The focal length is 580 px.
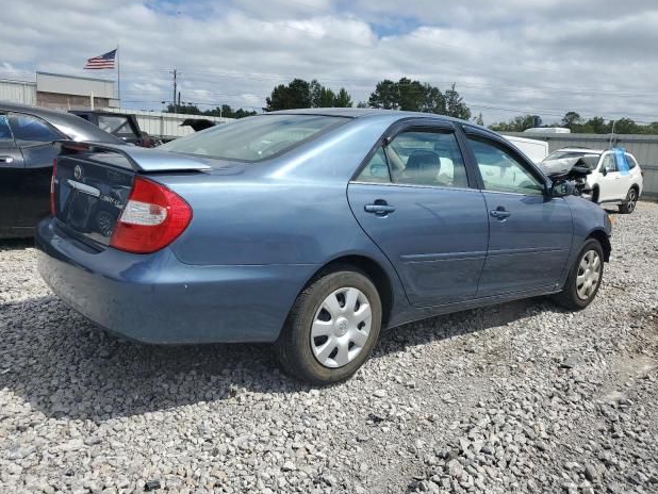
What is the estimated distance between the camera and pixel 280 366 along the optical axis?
322 centimetres

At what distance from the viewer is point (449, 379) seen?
3546 millimetres

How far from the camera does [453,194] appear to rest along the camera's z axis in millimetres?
3735

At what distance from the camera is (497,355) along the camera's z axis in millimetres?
4002

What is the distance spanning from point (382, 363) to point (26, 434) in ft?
6.58

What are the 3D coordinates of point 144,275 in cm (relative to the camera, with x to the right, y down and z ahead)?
(-81, 12, 258)

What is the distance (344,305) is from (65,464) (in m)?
1.52

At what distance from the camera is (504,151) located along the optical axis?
14.3ft

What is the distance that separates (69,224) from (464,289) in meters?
2.46

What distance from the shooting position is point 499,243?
403 centimetres

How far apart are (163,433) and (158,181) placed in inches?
46.0

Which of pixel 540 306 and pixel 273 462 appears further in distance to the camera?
pixel 540 306

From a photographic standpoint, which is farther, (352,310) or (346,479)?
(352,310)

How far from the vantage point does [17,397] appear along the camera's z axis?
2907 mm

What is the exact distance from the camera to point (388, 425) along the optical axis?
2969mm

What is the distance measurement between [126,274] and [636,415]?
279 cm

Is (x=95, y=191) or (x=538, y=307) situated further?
(x=538, y=307)

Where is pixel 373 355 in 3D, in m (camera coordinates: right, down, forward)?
(0.29, 0.70, 3.80)

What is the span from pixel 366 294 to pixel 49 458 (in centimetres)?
172

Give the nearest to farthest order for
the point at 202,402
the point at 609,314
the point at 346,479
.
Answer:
the point at 346,479 < the point at 202,402 < the point at 609,314

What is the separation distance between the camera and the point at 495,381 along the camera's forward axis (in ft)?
11.7

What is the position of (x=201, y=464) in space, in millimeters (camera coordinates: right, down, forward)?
(-547, 937, 2518)

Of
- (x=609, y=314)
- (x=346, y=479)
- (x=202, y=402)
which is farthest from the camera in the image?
(x=609, y=314)
